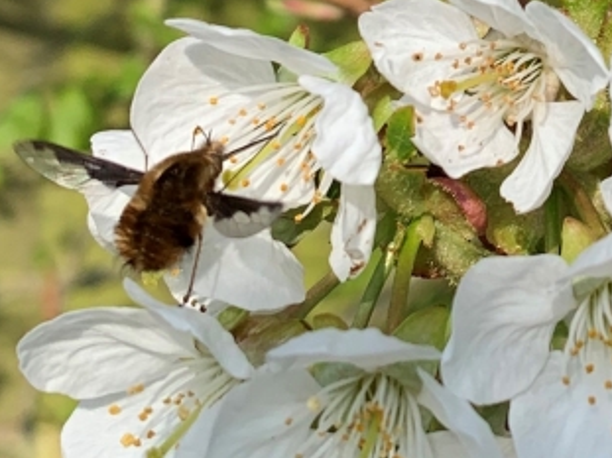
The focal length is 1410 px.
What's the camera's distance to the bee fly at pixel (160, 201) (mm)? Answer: 122 millimeters
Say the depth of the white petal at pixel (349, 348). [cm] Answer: 11.1 centimeters
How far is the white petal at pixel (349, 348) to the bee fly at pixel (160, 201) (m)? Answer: 0.024 meters
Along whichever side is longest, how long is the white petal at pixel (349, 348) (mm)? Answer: 13 millimeters
